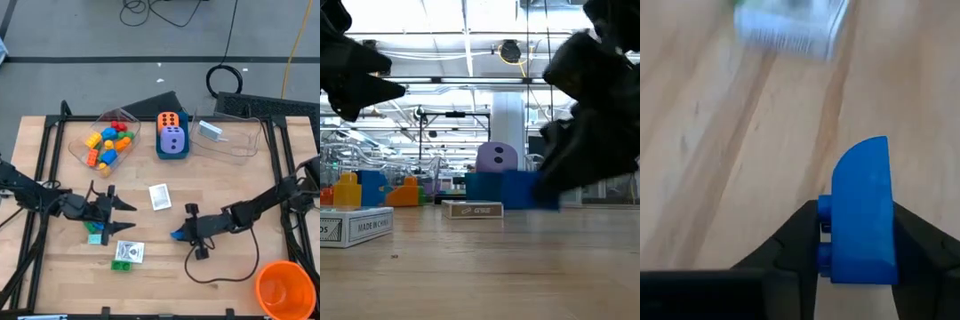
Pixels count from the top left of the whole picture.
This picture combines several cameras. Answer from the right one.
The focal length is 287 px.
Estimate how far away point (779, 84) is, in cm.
17.5
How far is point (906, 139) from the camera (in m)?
0.16
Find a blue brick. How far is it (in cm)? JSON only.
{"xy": [862, 209], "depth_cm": 9.2}
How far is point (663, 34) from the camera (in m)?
0.19
